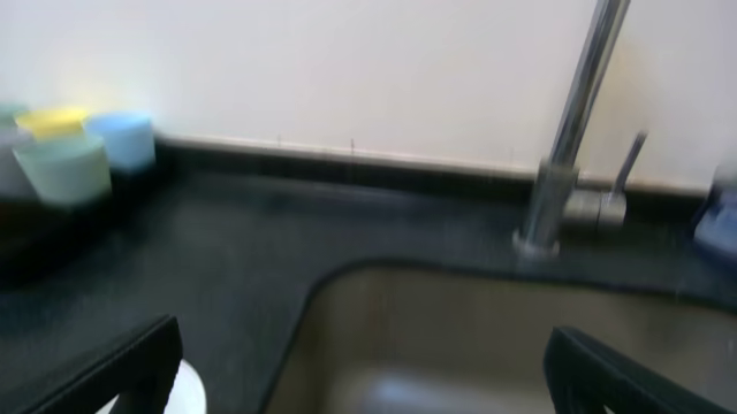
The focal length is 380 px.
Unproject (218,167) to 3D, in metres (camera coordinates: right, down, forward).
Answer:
(-0.206, -0.060, 0.523)

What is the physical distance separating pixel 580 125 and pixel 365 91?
0.825 ft

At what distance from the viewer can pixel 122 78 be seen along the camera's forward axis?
1.698 feet

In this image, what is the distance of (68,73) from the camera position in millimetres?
525

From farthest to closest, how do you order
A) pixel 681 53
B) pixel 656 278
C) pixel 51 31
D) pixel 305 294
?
pixel 51 31, pixel 681 53, pixel 656 278, pixel 305 294

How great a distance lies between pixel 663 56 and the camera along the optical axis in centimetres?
41.7

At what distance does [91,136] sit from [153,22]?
16.8 cm

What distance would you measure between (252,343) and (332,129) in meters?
0.311

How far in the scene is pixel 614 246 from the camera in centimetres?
40.8

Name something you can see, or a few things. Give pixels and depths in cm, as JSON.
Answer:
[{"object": "faucet", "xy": [574, 127], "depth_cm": 33.6}]

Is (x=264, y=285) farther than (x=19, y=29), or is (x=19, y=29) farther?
(x=19, y=29)

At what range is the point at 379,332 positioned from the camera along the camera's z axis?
12.03 inches

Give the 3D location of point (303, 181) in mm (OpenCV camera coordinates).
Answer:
(-86, -40, 515)

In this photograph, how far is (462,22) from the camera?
0.426 metres

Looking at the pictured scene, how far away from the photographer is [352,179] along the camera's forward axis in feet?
1.654

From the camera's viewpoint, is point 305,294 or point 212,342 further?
point 305,294

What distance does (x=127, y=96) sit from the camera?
529 mm

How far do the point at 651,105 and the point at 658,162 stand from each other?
7.6 cm
